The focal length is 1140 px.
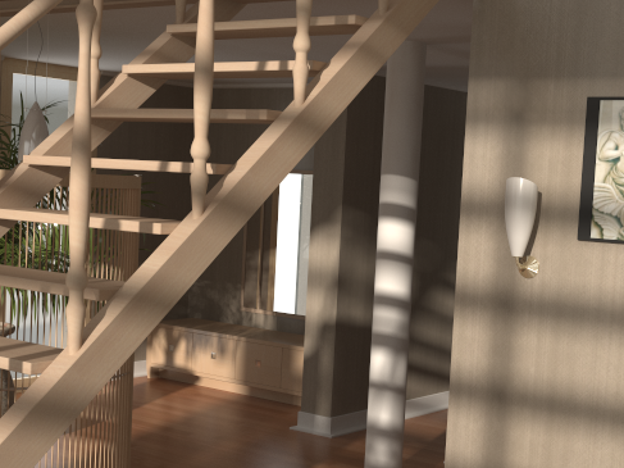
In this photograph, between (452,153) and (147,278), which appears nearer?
(147,278)

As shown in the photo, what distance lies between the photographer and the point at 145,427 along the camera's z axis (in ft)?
24.2

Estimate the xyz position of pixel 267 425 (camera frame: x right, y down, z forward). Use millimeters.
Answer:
(-302, 1289, 7636)

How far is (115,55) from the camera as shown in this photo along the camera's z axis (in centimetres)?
749

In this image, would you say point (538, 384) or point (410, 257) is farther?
point (410, 257)

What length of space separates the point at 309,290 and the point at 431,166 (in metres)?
1.39

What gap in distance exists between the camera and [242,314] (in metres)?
9.28

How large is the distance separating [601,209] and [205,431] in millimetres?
4120

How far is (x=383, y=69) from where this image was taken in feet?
24.4

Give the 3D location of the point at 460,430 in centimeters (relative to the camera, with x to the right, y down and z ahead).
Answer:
(55, 73, 420)

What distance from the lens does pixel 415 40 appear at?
5.84m

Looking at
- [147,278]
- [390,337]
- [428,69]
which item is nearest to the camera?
[147,278]

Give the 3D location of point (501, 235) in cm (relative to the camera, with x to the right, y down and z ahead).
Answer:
(68, 1, 409)

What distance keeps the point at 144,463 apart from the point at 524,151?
3.38 m

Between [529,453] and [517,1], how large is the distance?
1.61 metres

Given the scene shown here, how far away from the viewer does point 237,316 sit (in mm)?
9315

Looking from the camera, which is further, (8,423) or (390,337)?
(390,337)

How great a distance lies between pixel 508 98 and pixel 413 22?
1.57 feet

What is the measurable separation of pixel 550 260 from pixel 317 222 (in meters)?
3.58

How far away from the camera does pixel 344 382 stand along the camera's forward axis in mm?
7492

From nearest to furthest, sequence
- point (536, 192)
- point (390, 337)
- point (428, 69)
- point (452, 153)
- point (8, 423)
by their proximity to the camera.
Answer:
point (8, 423), point (536, 192), point (390, 337), point (428, 69), point (452, 153)

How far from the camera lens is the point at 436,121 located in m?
8.16

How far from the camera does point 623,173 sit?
149 inches
